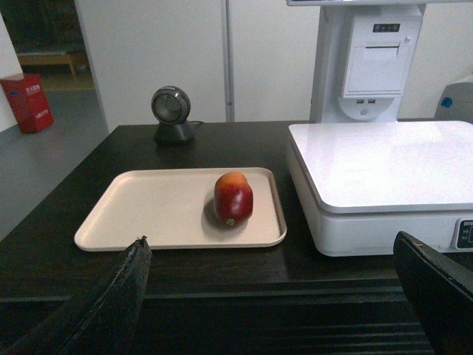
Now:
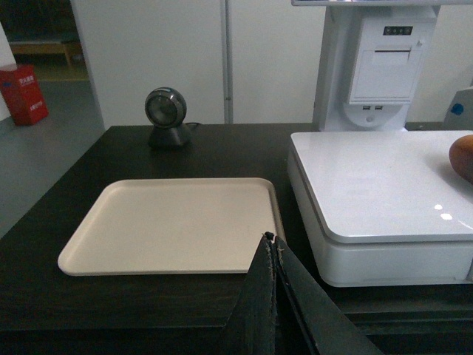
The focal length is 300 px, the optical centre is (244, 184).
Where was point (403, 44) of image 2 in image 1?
[391, 41]
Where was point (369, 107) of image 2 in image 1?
[363, 101]
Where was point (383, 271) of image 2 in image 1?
[374, 240]
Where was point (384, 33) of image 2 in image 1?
[374, 30]
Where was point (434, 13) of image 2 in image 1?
[419, 11]
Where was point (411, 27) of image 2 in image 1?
[398, 25]
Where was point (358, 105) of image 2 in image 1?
[351, 99]
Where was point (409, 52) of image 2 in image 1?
[397, 48]
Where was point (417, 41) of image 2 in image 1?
[405, 37]
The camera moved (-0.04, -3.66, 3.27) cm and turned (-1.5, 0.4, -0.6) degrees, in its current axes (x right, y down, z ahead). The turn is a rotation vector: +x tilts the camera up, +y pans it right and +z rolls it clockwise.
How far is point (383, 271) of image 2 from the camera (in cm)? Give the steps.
In image 1: (374, 240)
Lens distortion: small
Corrected for the turn = (374, 240) rotated by (1.5, -0.4, 0.6) degrees = (370, 233)
Shift in y = 233 − 271 = -38 px
Pixels from centre = 233 − 184 = 49 px
Depth = (focal length × move down − pixels from centre × move ahead) ÷ shift = (300 × (-3.66) − 49 × 3.27) ÷ (-38) = (-1098 − 160.23) ÷ (-38) = -1258.23 ÷ (-38) = 33.1 cm
